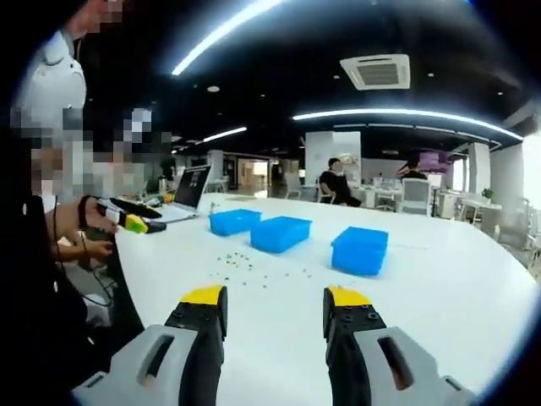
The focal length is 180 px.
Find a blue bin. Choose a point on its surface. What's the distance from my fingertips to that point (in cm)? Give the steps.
Where the fingertips would meet: at (289, 277), depth ≈ 12.8 cm
Blue bin: at (276, 234), depth ≈ 42.9 cm
Forward = object depth − fingertip depth = 42.9 − 12.8 = 30.1 cm
Right of the fingertips ≈ -0.7 cm
Down from the fingertips ≈ 1.9 cm
Total distance = √(forward² + right² + down²) = √(30.1² + (-0.7)² + 1.9²) = 30.2 cm
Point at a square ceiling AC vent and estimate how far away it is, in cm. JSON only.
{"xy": [376, 72], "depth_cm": 161.2}
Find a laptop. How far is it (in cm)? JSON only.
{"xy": [192, 183], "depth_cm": 86.7}
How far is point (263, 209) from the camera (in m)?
1.01
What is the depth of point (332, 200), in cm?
264.1
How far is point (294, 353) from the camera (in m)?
0.15
